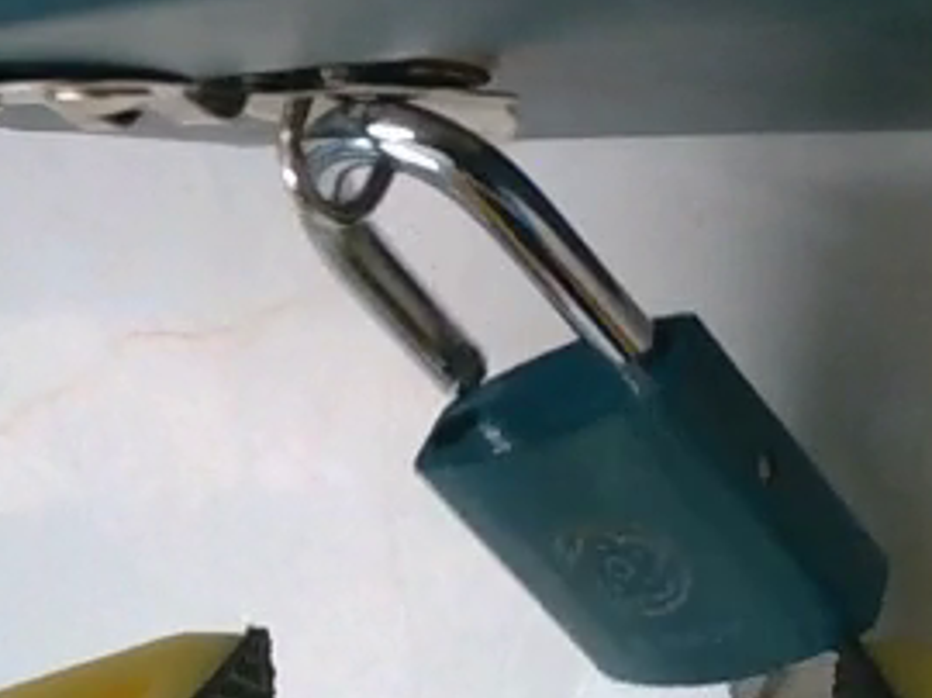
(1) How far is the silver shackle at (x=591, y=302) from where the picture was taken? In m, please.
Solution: 0.087m, roughly.
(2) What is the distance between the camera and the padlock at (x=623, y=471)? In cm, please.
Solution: It's about 9.0cm away.
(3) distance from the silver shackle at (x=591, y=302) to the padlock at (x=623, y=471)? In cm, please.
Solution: Straight line: 1.2cm.
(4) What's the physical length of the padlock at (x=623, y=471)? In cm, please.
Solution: I'd put the padlock at (x=623, y=471) at 5.2cm.
